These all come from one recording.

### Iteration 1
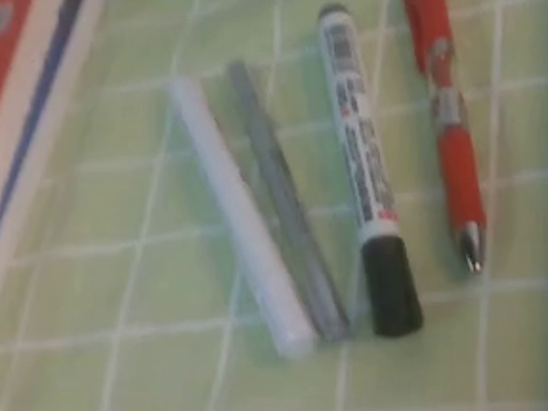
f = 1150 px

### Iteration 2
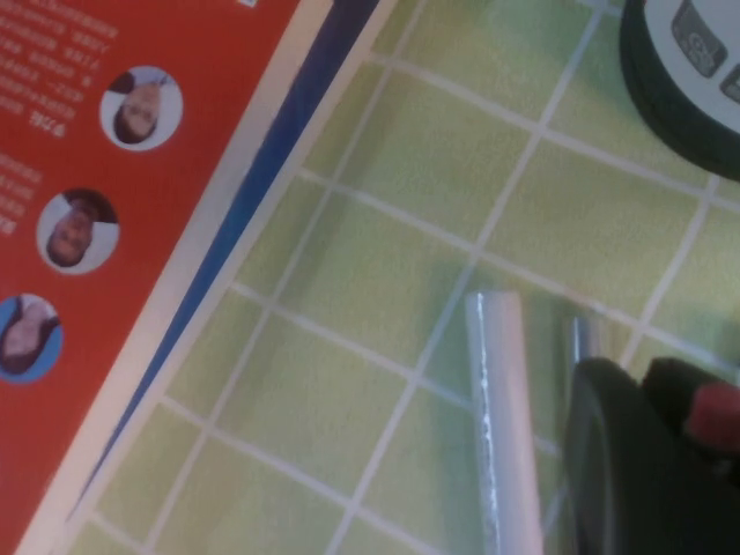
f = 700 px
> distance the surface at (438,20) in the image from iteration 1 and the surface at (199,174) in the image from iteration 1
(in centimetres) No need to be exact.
11 cm
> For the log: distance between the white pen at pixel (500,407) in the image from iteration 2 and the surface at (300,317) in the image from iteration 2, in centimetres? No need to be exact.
6 cm
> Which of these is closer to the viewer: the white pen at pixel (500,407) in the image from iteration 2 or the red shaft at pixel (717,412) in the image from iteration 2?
the red shaft
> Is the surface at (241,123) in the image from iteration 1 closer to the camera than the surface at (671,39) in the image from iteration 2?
no
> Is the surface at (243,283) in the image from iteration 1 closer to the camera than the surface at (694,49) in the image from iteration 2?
no
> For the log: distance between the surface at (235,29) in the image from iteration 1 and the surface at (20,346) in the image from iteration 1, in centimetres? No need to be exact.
15 cm
